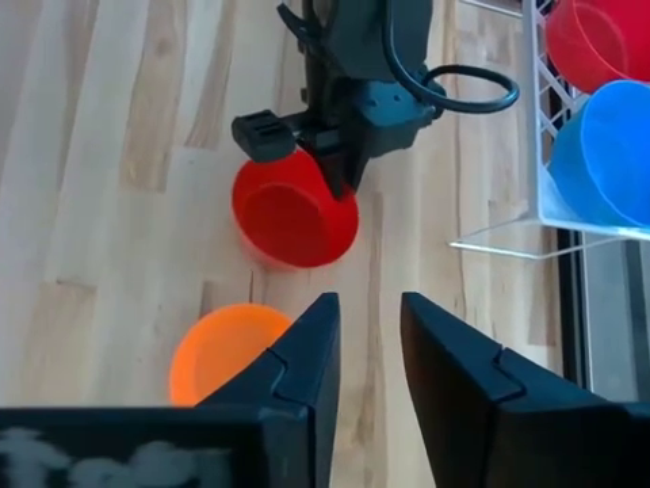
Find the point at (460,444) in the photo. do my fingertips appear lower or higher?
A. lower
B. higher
B.
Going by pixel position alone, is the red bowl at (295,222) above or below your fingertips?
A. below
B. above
B.
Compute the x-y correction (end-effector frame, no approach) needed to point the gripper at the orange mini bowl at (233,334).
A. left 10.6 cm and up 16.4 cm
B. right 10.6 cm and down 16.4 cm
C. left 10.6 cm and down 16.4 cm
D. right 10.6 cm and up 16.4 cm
C.
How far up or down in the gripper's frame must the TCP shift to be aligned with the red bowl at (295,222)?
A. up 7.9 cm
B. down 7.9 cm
B.
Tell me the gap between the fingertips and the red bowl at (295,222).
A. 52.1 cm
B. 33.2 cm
B.
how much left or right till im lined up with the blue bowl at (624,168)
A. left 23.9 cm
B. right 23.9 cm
B.
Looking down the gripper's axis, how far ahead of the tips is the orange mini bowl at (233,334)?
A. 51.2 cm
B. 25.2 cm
B.
